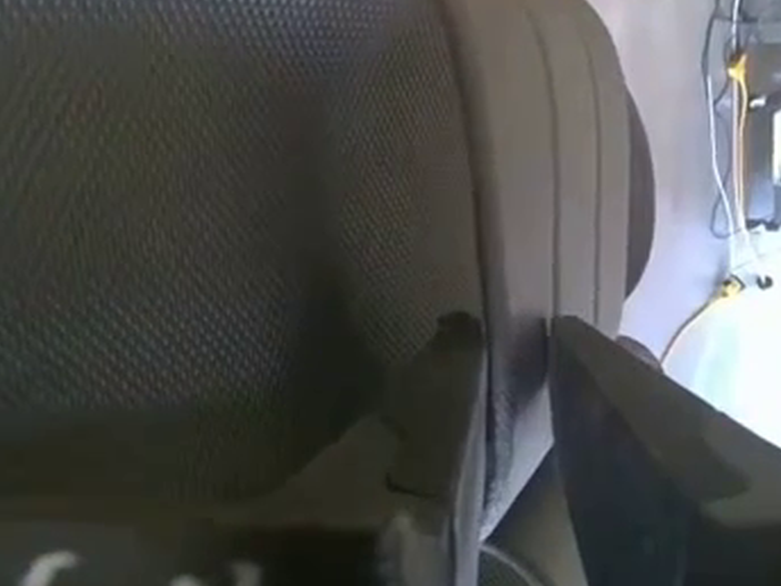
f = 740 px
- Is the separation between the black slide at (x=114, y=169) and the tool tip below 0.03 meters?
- No
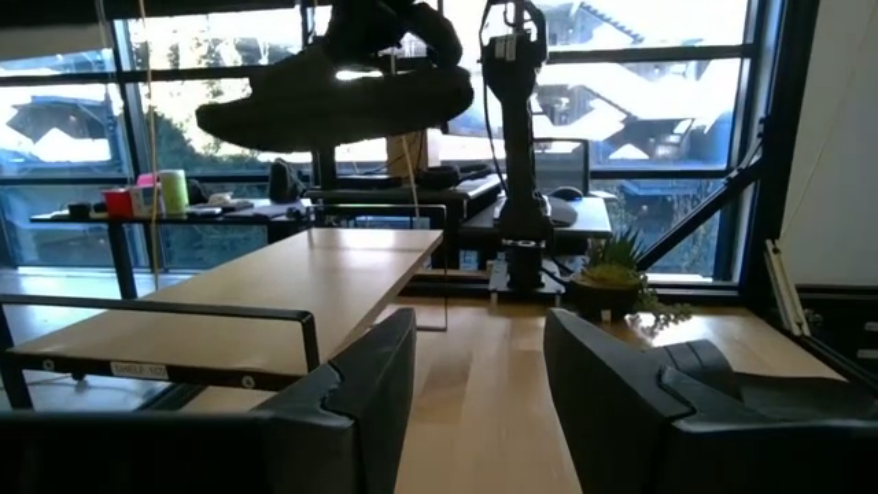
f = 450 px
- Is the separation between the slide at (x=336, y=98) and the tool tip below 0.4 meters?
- Yes
